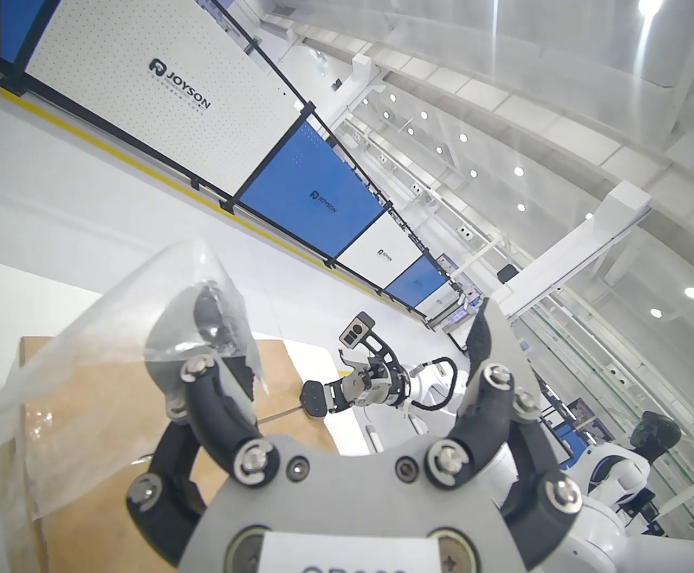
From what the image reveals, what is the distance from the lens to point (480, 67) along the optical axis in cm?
465.5

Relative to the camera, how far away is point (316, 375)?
28.76 inches

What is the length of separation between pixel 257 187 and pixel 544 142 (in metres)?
5.150

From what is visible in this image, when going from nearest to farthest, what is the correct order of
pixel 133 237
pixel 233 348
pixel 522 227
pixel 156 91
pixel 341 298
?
pixel 233 348 → pixel 133 237 → pixel 156 91 → pixel 341 298 → pixel 522 227

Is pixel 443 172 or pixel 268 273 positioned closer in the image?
pixel 268 273

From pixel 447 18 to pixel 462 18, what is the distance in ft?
1.146

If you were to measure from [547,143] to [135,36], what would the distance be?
570.2cm

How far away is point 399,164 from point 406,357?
4857mm

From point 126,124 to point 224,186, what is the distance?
29.24 inches

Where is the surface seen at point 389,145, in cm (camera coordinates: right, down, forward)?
(91.1, -357.8, 648.1)

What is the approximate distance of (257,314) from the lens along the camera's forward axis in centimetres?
171.0

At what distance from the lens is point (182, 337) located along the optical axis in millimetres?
80

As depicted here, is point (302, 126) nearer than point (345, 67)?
Yes

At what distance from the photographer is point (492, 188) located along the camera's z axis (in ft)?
19.275

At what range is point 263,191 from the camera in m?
2.369

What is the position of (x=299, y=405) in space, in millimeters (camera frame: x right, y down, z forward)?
(-79, 175, 378)

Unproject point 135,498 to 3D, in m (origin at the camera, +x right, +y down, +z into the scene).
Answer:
(-0.054, 0.052, 0.059)

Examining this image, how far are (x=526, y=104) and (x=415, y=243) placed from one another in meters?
3.579

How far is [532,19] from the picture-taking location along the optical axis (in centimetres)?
352.9

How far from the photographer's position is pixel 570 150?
414.5 cm

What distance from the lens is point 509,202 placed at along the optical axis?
5.762 meters

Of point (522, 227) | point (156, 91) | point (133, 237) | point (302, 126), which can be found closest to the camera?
point (133, 237)

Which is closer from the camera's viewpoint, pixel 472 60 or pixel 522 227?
pixel 472 60
